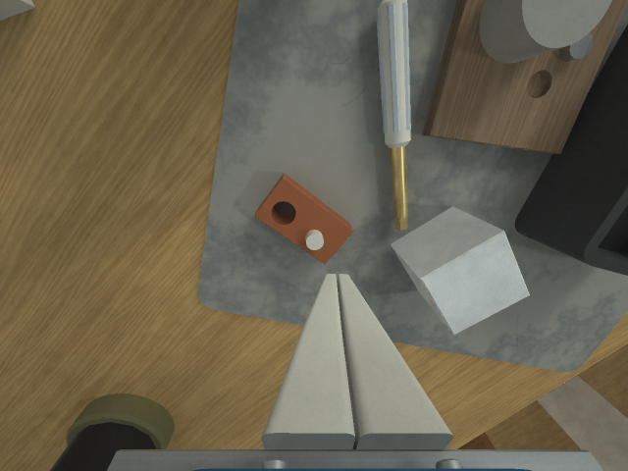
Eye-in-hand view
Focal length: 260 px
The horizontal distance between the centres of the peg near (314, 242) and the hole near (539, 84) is 174 mm.
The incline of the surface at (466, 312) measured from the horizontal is 0°.
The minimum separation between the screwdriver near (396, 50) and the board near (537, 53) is 12 mm.
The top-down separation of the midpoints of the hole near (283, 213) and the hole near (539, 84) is 182 mm.
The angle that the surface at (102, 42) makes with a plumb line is 90°.
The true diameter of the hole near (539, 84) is 16 mm.
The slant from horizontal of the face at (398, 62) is 7°.
